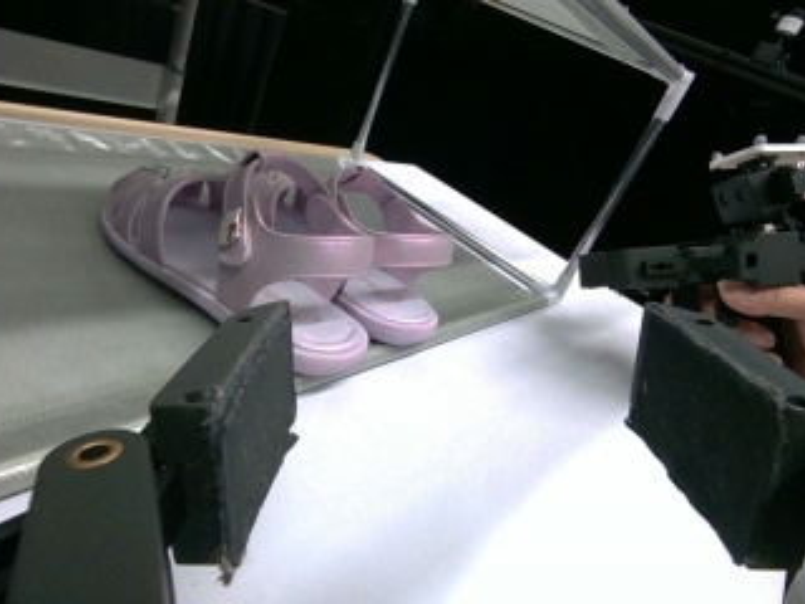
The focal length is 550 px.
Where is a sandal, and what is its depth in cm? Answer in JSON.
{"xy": [227, 252], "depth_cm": 22.5}
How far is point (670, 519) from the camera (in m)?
0.27
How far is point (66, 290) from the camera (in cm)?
23.5
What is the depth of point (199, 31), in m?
1.80
